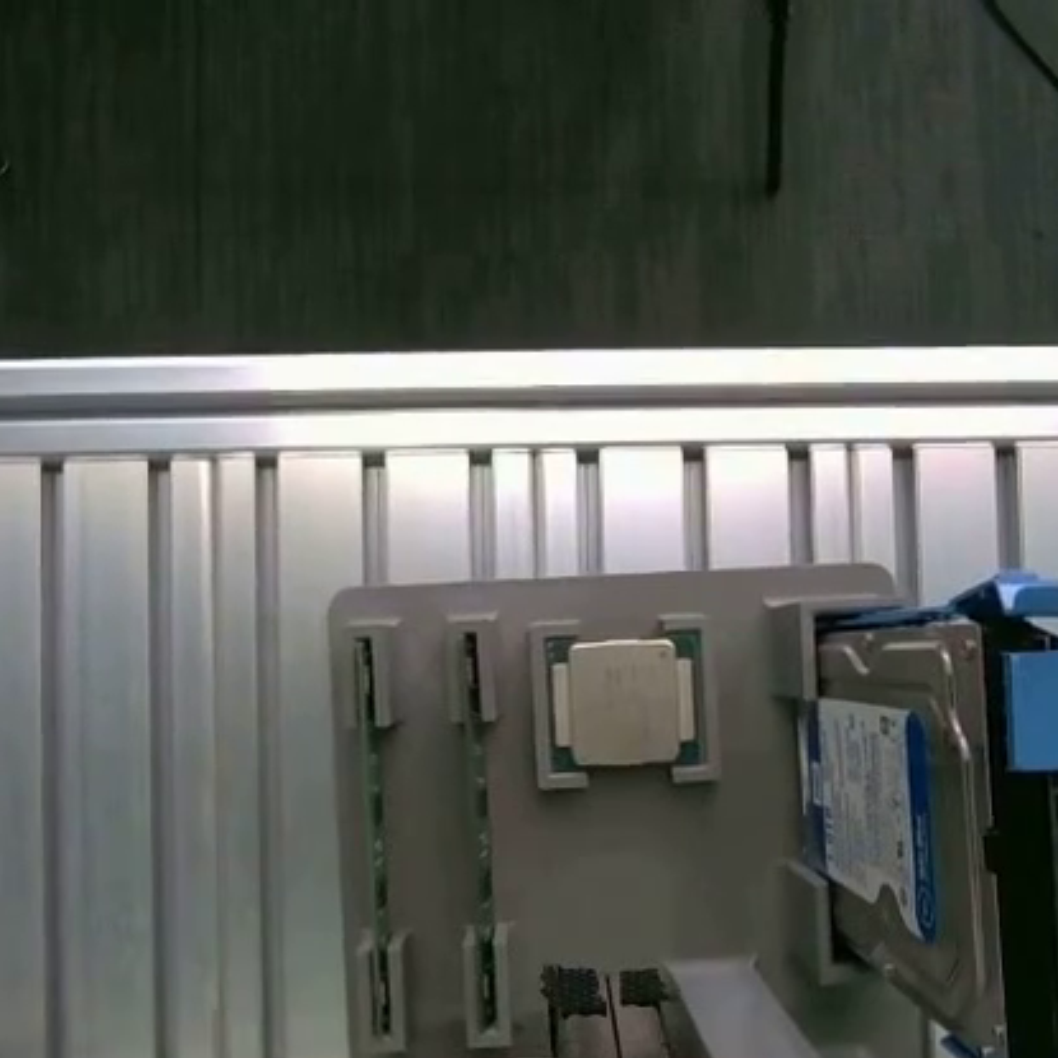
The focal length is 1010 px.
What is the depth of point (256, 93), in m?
1.226
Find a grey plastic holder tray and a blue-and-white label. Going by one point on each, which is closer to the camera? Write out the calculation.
Grey plastic holder tray: pixel (610, 868), depth ≈ 36.3 cm
Blue-and-white label: pixel (891, 829), depth ≈ 27.6 cm
Comparison: 27.6 < 36.3
Closer to the camera: blue-and-white label
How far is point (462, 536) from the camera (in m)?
0.372
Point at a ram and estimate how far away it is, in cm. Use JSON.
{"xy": [483, 829], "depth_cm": 35.8}
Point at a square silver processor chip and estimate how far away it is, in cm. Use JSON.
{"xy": [623, 702], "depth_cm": 35.2}
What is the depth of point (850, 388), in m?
0.381
